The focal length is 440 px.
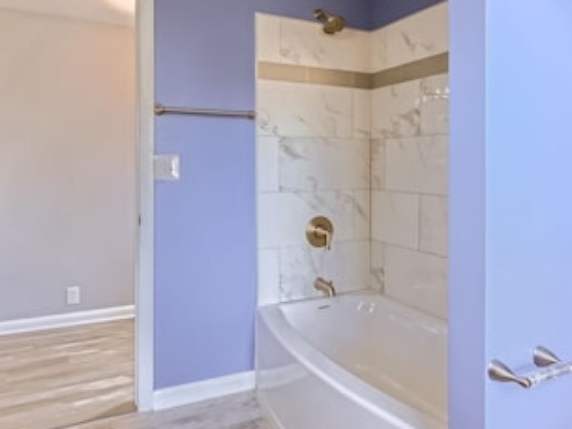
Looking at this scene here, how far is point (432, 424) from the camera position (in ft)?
4.40

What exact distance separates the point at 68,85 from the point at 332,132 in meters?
2.16

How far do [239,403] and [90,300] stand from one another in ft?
5.90

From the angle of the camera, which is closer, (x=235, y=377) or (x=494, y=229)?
(x=494, y=229)

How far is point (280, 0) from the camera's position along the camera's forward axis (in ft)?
7.77

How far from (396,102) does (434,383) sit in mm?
1475

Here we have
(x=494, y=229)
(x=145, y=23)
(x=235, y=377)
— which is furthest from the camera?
(x=235, y=377)

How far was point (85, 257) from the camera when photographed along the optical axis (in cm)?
359

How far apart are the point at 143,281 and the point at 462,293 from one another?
5.32 feet

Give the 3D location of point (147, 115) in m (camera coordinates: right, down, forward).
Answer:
(-0.67, -0.51, 2.16)

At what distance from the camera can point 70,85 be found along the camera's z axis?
3389mm

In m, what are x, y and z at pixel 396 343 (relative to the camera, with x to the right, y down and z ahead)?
(0.60, 0.66, 2.39)

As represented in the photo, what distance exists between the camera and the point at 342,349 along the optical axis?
100.0 inches

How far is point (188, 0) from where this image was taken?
217 centimetres

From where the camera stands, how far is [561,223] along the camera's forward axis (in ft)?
3.64

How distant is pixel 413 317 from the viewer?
7.60 ft

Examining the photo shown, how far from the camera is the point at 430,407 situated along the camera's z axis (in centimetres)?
208

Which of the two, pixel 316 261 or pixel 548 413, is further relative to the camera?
pixel 316 261

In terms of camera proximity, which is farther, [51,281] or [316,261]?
[51,281]

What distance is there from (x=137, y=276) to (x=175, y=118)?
0.80 m

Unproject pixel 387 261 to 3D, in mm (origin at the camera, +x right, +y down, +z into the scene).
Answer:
(621, 259, 2632)

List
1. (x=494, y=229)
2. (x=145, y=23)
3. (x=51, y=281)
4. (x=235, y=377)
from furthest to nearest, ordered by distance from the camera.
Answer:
(x=51, y=281) → (x=235, y=377) → (x=145, y=23) → (x=494, y=229)

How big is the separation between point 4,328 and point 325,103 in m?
2.77
